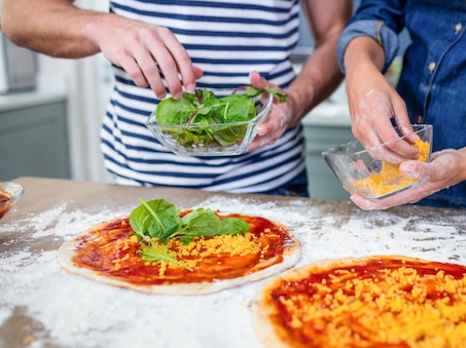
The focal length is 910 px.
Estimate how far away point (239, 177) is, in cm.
139.6
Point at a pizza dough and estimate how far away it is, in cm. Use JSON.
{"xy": [206, 275], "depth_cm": 104.8}
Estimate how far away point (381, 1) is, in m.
1.385
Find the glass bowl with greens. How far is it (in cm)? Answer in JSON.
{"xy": [211, 121], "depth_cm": 118.9}
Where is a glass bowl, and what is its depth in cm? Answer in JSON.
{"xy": [210, 133], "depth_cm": 117.3}
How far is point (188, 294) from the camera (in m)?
1.005
